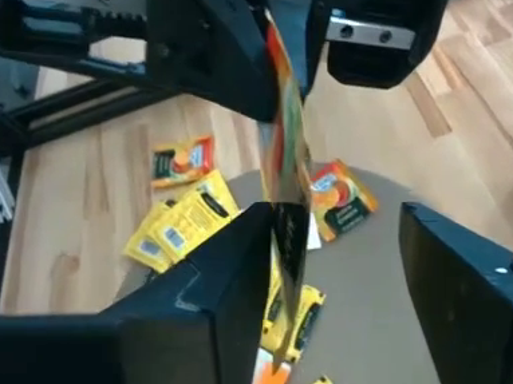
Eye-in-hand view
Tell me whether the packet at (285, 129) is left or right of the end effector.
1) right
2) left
2) left
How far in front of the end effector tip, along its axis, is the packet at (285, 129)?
0.9 cm.
